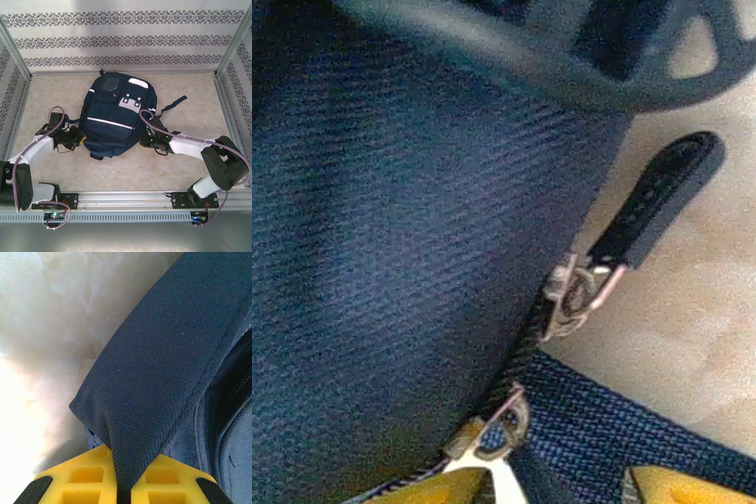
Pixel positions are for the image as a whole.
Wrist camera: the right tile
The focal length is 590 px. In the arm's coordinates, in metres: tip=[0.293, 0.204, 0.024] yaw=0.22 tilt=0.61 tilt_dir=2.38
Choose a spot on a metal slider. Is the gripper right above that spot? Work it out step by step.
Metal slider: at (504, 426)
Where the gripper would land: (575, 483)
Offset right in the image ≈ -0.009 m
Offset up in the image ≈ 0.011 m
Image right, in the arm's axes = (cos(yaw), sin(yaw)) = (cos(0.22), sin(0.22)) = (0.976, 0.218)
Image up, in the arm's axes = (-sin(yaw), cos(yaw)) = (-0.218, 0.976)
Move = offset right * image right + offset up * image up = -0.009 * (0.976, 0.218) + 0.011 * (-0.218, 0.976) = (-0.011, 0.009) m
New position = tip + move = (0.293, 0.204) + (-0.011, 0.009) = (0.282, 0.213) m
Distance to move = sqrt((-0.011)^2 + 0.009^2) = 0.014 m
Lined up (within 0.02 m)? 0.014 < 0.02, so yes
